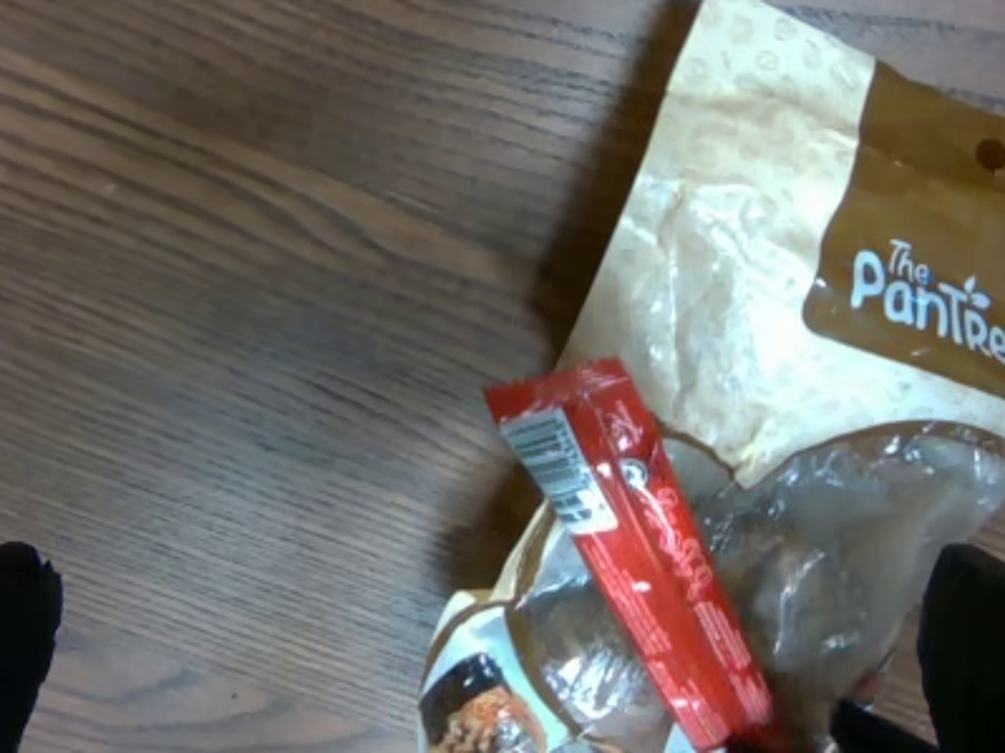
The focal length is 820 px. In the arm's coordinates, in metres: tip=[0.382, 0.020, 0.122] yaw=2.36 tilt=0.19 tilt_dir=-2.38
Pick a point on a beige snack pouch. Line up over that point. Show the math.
Beige snack pouch: at (900, 278)
Spot straight below the gripper: (469, 304)
Error right in the image ≈ 0.101 m
Error up in the image ≈ 0.014 m
Image right, in the arm's axes = (cos(yaw), sin(yaw)) = (cos(2.36), sin(2.36)) = (-0.710, 0.704)
Image up, in the arm's axes = (-sin(yaw), cos(yaw)) = (-0.704, -0.710)
Move = error right × image right + error up × image up = 0.101 × (-0.710, 0.704) + 0.014 × (-0.704, -0.710) = (-0.082, 0.061) m
New position = tip + move = (0.382, 0.020) + (-0.082, 0.061) = (0.300, 0.081) m
Length of the move = √((-0.082)² + 0.061²) = 0.102 m
Lined up before moving (within 0.02 m)? 0.102 ≥ 0.02, so no
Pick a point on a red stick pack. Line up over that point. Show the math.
Red stick pack: at (575, 421)
Spot straight below the gripper: (469, 304)
Error right in the image ≈ 0.024 m
Error up in the image ≈ -0.014 m
Image right, in the arm's axes = (cos(yaw), sin(yaw)) = (cos(2.36), sin(2.36)) = (-0.710, 0.704)
Image up, in the arm's axes = (-sin(yaw), cos(yaw)) = (-0.704, -0.710)
Move = error right × image right + error up × image up = 0.024 × (-0.710, 0.704) + (-0.014) × (-0.704, -0.710) = (-0.007, 0.027) m
New position = tip + move = (0.382, 0.020) + (-0.007, 0.027) = (0.375, 0.047) m
Length of the move = √((-0.007)² + 0.027²) = 0.028 m
Lined up before moving (within 0.02 m)? 0.028 ≥ 0.02, so no
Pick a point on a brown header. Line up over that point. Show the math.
Brown header: at (960, 237)
Spot straight below the gripper: (469, 304)
Error right in the image ≈ 0.117 m
Error up in the image ≈ 0.024 m
Image right, in the arm's axes = (cos(yaw), sin(yaw)) = (cos(2.36), sin(2.36)) = (-0.710, 0.704)
Image up, in the arm's axes = (-sin(yaw), cos(yaw)) = (-0.704, -0.710)
Move = error right × image right + error up × image up = 0.117 × (-0.710, 0.704) + 0.024 × (-0.704, -0.710) = (-0.100, 0.065) m
New position = tip + move = (0.382, 0.020) + (-0.100, 0.065) = (0.282, 0.085) m
Length of the move = √((-0.100)² + 0.065²) = 0.119 m
Lined up before moving (within 0.02 m)? 0.119 ≥ 0.02, so no
